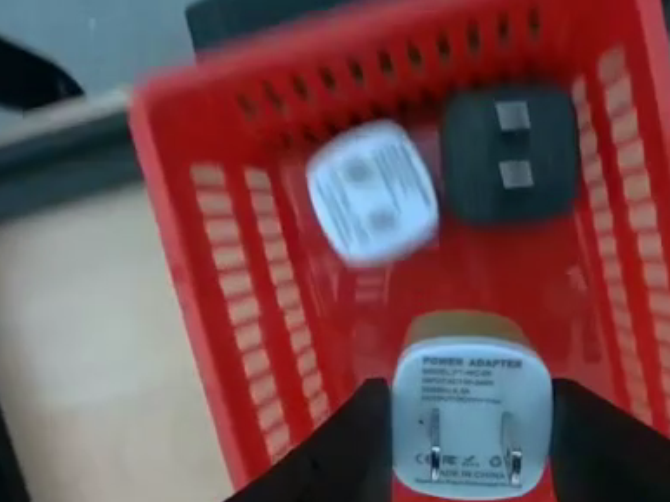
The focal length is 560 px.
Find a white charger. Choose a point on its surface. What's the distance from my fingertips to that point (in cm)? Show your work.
Where the fingertips would meet: pixel (468, 399), depth ≈ 11.0 cm
White charger: pixel (471, 422), depth ≈ 9.4 cm
Forward = object depth − fingertip depth = 9.4 − 11.0 = -1.6 cm
Right of the fingertips ≈ -0.1 cm
Down from the fingertips ≈ 0.1 cm
Total distance = √(forward² + right² + down²) = √((-1.6)² + (-0.1)² + 0.1²) = 1.6 cm
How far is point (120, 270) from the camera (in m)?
0.18
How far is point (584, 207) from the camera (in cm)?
15.9
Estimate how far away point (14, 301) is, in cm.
19.1
